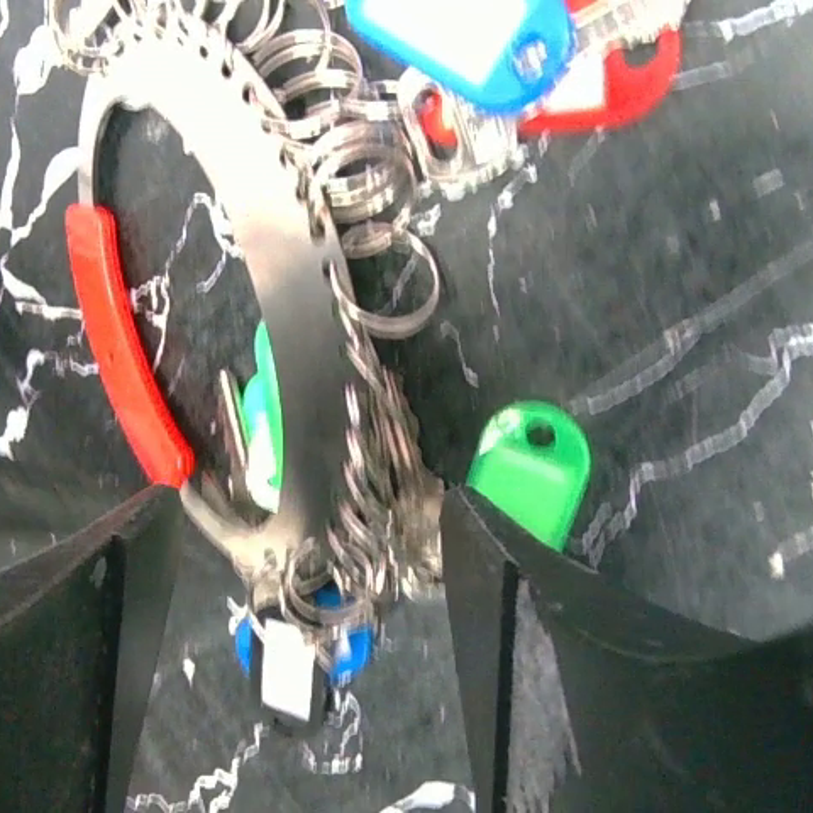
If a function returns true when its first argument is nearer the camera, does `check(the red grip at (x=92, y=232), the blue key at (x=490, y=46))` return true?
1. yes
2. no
2.
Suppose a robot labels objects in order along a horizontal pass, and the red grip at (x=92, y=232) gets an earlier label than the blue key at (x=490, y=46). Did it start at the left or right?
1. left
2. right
1.
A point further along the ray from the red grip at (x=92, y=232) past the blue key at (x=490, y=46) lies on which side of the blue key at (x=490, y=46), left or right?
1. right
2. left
1.
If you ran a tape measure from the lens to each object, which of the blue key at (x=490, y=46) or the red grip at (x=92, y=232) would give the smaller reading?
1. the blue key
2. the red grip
1.
